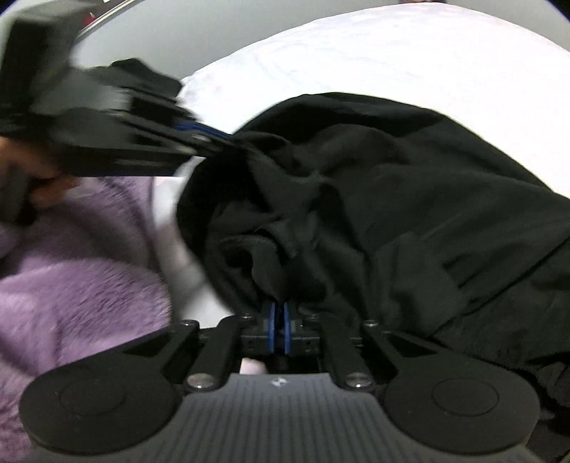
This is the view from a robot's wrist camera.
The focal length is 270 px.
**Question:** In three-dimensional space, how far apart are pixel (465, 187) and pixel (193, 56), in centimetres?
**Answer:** 139.9 centimetres.

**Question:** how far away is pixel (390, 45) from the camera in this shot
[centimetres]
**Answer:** 40.9 centimetres.

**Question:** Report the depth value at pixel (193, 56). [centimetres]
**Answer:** 105.4 centimetres.

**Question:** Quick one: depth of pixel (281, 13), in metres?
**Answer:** 1.011 metres.

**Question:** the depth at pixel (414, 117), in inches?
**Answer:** 8.1 inches.

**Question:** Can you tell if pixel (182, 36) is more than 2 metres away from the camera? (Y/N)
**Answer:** N.

